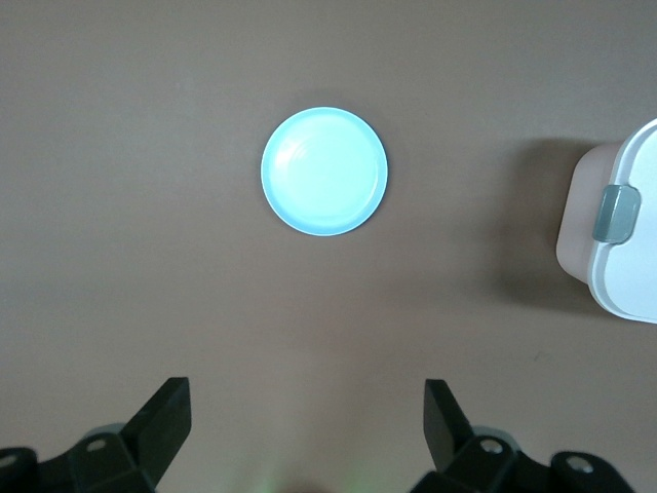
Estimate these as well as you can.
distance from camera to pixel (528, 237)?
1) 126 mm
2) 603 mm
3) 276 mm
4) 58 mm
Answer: 2
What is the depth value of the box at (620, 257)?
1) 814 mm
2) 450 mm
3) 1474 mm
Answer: 2
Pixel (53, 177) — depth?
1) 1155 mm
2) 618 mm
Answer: 2
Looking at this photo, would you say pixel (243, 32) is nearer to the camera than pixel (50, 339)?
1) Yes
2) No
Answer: 1
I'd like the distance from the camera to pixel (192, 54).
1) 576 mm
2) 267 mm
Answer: 1
